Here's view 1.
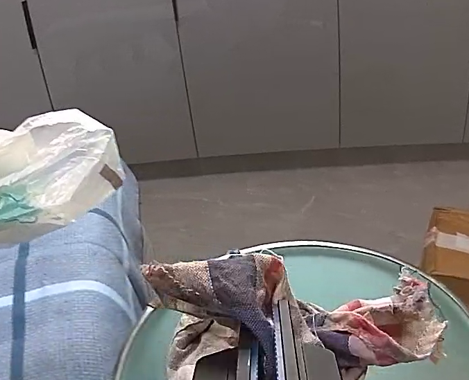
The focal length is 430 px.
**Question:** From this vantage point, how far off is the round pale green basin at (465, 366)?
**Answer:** 21.5 centimetres.

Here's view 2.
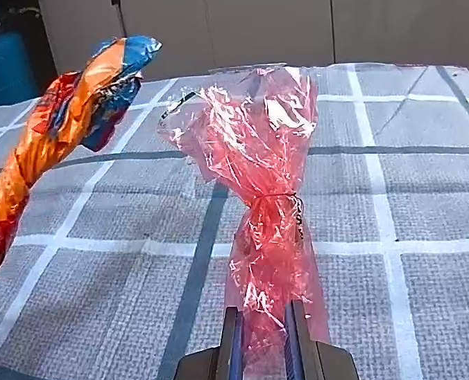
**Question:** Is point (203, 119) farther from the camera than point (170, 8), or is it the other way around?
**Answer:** Point (170, 8).

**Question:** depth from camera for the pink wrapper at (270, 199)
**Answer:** 14.1 centimetres.

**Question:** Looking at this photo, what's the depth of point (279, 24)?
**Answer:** 120.7 centimetres.

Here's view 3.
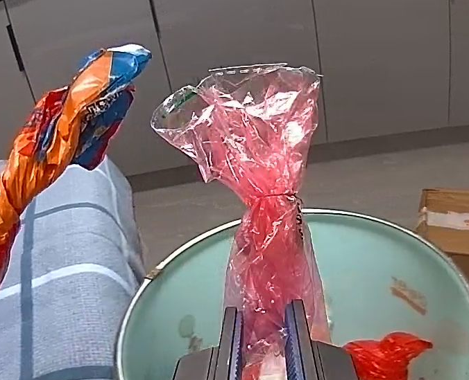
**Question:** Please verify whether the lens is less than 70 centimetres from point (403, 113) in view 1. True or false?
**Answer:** False.

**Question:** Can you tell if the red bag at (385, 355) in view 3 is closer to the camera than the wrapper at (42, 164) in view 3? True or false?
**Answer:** False.

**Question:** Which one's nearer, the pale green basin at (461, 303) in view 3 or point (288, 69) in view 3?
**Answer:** Point (288, 69) in view 3.

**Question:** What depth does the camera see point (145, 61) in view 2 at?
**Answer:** 18.5 centimetres.

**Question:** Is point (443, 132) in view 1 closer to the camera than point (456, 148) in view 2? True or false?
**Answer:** False.

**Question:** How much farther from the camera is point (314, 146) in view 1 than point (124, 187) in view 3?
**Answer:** 69.4 centimetres.

